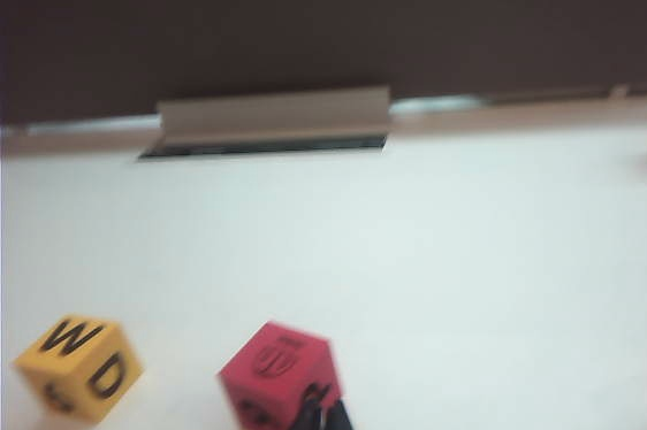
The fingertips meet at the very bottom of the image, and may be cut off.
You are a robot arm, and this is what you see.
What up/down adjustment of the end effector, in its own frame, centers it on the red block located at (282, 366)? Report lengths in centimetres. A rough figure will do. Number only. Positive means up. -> -16
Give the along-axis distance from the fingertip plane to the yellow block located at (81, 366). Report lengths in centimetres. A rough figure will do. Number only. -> 18
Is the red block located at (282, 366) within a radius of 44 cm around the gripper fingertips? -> yes
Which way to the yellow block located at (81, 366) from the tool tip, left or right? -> left
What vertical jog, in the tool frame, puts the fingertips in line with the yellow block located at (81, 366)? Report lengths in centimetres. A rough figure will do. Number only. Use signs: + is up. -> -18
